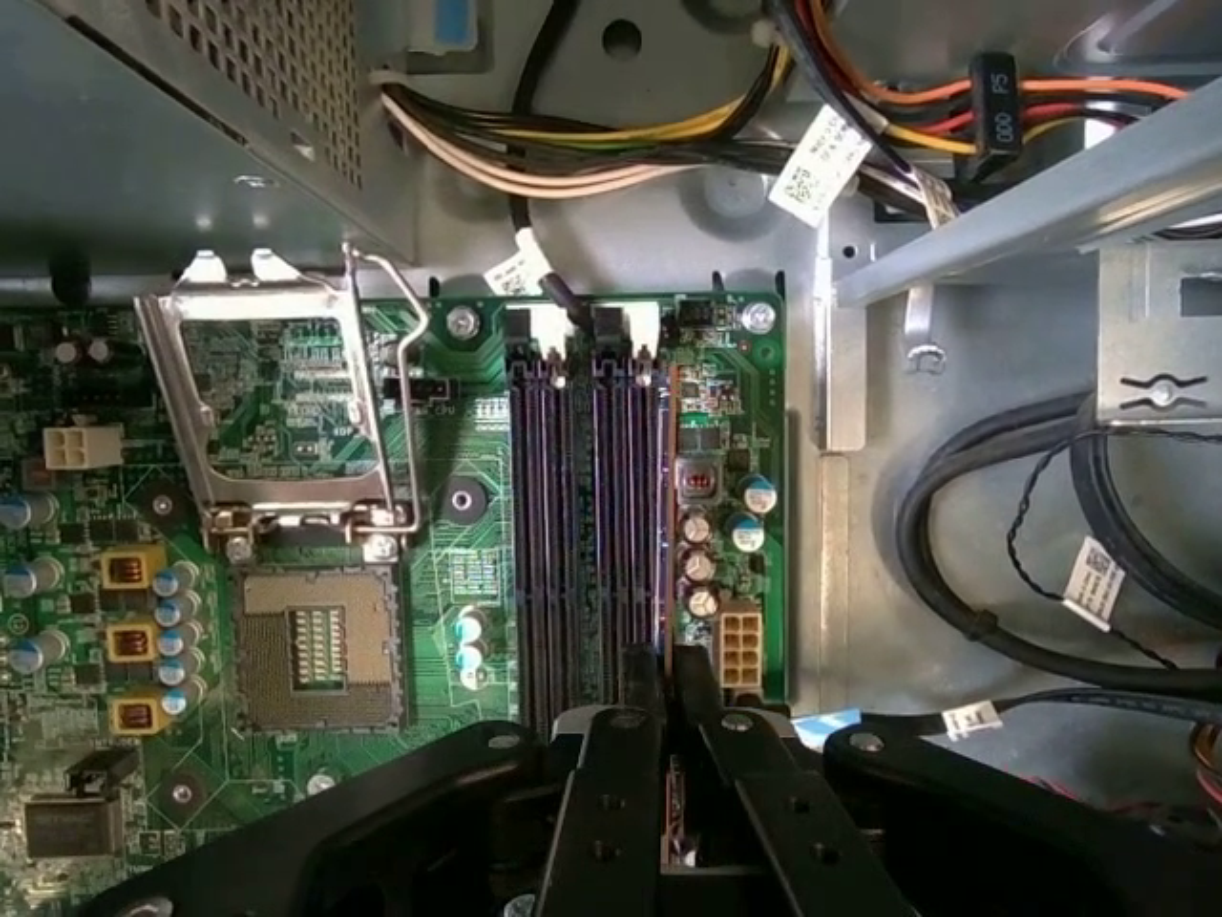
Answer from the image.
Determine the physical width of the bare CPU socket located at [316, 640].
3.9 cm
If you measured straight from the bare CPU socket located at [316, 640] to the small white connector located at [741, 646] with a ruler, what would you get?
10.5 cm
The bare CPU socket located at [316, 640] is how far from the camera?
18.8 cm
